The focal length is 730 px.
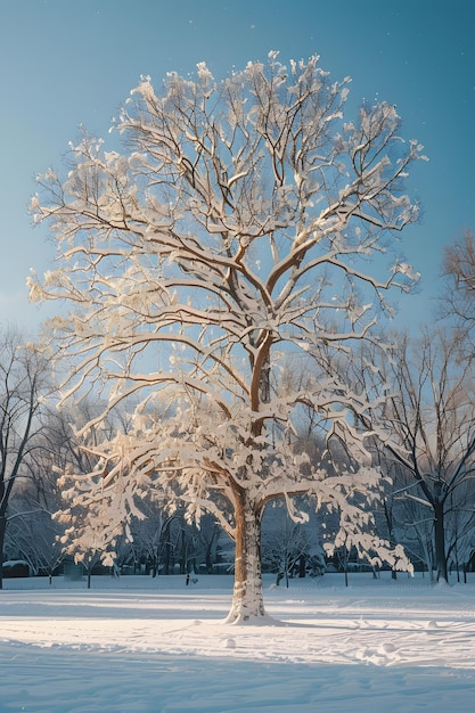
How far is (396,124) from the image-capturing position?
16875 millimetres

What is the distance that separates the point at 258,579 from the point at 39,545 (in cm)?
4292

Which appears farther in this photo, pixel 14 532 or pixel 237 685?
pixel 14 532

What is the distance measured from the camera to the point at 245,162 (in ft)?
58.3

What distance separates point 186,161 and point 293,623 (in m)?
10.5

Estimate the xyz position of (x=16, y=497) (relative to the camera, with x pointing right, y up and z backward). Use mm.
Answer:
(-19463, -12390, -64125)

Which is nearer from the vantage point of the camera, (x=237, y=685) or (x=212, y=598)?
(x=237, y=685)

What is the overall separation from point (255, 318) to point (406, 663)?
834 cm

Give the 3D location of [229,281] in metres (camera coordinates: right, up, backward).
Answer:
(-0.19, 1.75, -17.06)

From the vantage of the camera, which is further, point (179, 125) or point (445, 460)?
point (445, 460)

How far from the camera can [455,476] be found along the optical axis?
111 ft

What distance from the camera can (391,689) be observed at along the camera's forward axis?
7102 mm

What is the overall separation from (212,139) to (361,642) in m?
11.3

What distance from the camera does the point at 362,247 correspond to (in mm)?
16906

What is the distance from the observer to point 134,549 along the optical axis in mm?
58844

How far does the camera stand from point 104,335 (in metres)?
16.0

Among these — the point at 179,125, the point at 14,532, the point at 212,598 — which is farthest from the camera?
the point at 14,532

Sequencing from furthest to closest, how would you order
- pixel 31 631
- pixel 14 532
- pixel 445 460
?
pixel 14 532
pixel 445 460
pixel 31 631

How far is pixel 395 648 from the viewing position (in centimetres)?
1059

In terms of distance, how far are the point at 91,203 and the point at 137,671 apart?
1060 centimetres

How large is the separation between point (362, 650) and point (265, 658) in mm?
1637

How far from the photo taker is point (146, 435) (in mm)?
16406

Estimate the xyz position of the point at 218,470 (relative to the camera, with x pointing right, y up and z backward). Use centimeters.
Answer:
(-42, -250, -1591)
